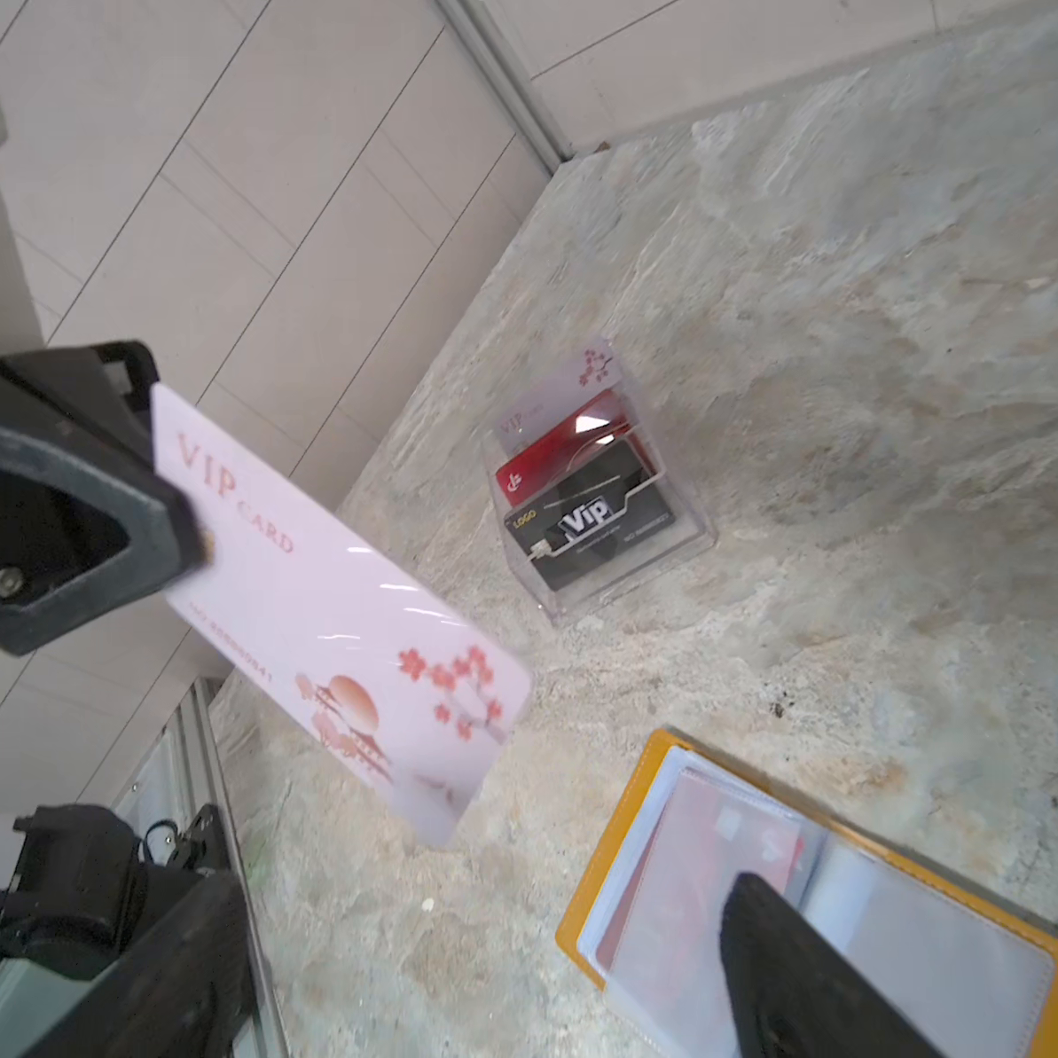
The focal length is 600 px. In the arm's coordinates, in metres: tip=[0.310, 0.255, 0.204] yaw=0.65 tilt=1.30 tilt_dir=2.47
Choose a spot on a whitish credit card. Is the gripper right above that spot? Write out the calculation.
Whitish credit card: pixel (336, 629)
Where the gripper would land: (838, 1030)
Error right in the image ≈ -0.008 m
Error up in the image ≈ 0.040 m
Image right, in the arm's axes = (cos(yaw), sin(yaw)) = (cos(0.65), sin(0.65)) = (0.796, 0.605)
Image up, in the arm's axes = (-sin(yaw), cos(yaw)) = (-0.605, 0.796)
Move = error right × image right + error up × image up = -0.008 × (0.796, 0.605) + 0.040 × (-0.605, 0.796) = (-0.031, 0.027) m
New position = tip + move = (0.310, 0.255) + (-0.031, 0.027) = (0.279, 0.282) m
Length of the move = √((-0.031)² + 0.027²) = 0.041 m
Lined up (within 0.02 m)? 0.041 ≥ 0.02, so no
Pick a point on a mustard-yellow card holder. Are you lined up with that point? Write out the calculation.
Mustard-yellow card holder: pixel (689, 864)
Where the gripper would land: (838, 1030)
Error right in the image ≈ -0.034 m
Error up in the image ≈ 0.055 m
Image right, in the arm's axes = (cos(yaw), sin(yaw)) = (cos(0.65), sin(0.65)) = (0.796, 0.605)
Image up, in the arm's axes = (-sin(yaw), cos(yaw)) = (-0.605, 0.796)
Move = error right × image right + error up × image up = -0.034 × (0.796, 0.605) + 0.055 × (-0.605, 0.796) = (-0.060, 0.023) m
New position = tip + move = (0.310, 0.255) + (-0.060, 0.023) = (0.250, 0.278) m
Length of the move = √((-0.060)² + 0.023²) = 0.064 m
Lined up (within 0.02 m)? 0.064 ≥ 0.02, so no
